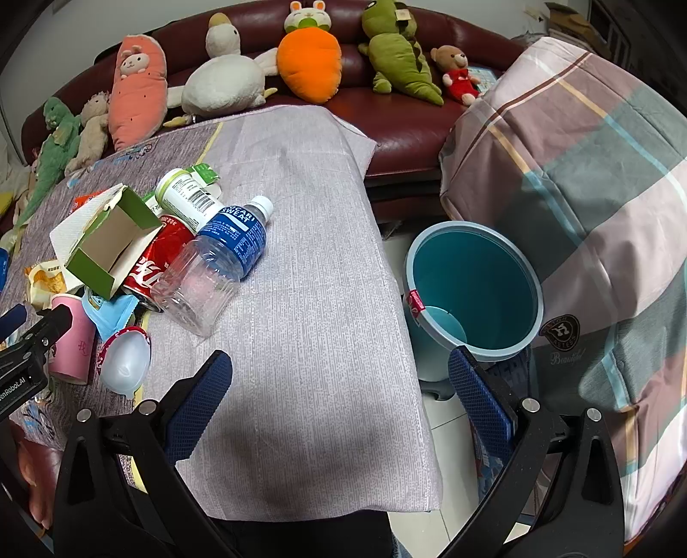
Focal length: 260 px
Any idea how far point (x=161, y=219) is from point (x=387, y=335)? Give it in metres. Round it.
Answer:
Roughly 0.26 metres
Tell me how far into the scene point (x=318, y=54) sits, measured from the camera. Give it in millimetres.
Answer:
Roughly 687 millimetres
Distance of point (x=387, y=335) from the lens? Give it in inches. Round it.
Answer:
Roughly 9 inches
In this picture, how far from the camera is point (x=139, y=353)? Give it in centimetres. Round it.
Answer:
Roughly 19 centimetres
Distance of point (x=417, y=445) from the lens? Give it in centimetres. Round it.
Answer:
Roughly 18 centimetres
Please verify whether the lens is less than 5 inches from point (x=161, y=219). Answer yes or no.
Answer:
No
